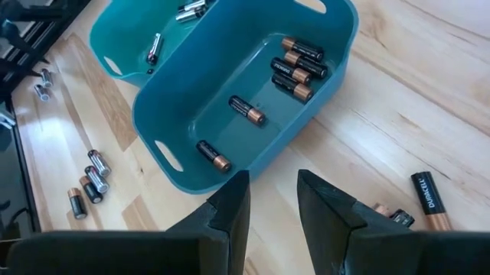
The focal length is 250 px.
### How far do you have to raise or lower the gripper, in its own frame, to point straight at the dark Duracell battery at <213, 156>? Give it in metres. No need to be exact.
It's 0.06 m down in the gripper's frame.

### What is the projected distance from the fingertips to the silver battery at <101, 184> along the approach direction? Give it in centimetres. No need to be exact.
It's 20 cm.

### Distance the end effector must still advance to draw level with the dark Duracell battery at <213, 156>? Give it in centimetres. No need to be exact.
Estimated 16 cm.

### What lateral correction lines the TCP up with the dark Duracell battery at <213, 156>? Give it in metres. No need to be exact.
Maybe 0.05 m left.

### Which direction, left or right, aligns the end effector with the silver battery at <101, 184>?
Left, no doubt.

